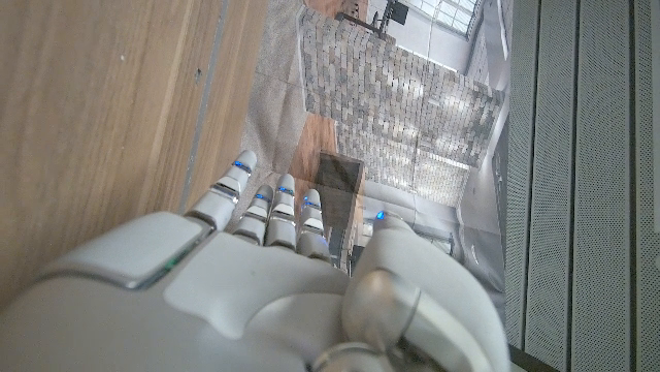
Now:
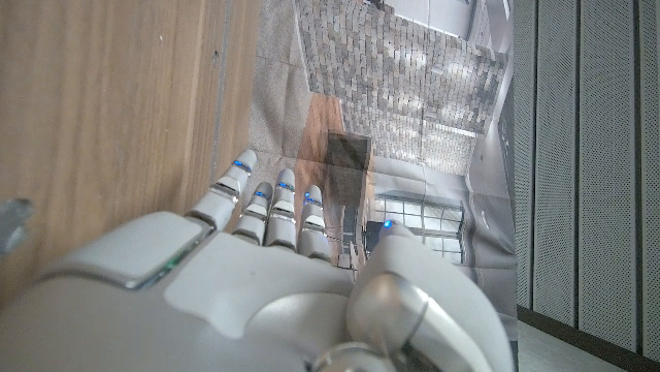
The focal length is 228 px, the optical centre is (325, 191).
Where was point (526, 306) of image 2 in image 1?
[518, 346]
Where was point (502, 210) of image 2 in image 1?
[493, 246]
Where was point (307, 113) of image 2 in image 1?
[301, 131]
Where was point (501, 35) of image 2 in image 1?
[499, 74]
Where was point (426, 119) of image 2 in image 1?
[420, 148]
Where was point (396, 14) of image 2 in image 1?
[397, 45]
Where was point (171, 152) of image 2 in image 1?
[127, 169]
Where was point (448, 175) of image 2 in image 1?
[439, 205]
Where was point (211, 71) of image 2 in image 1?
[192, 88]
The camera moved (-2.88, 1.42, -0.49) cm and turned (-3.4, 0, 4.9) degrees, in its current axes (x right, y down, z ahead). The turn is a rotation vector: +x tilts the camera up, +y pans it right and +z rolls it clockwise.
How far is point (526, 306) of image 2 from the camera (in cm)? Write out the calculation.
In image 1: (518, 346)
Lens distortion: small, but non-square pixels can throw off triangulation
Depth by eye: about 133.9 cm
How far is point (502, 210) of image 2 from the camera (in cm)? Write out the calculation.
In image 1: (493, 246)
Lens distortion: small
With the camera's turn undone = (493, 246) rotated by (3.4, 0, -4.9) degrees = (495, 218)
Disparity in y = 218 - 210 = 8 px, too small to triangulate
Depth by eye: about 71.9 cm
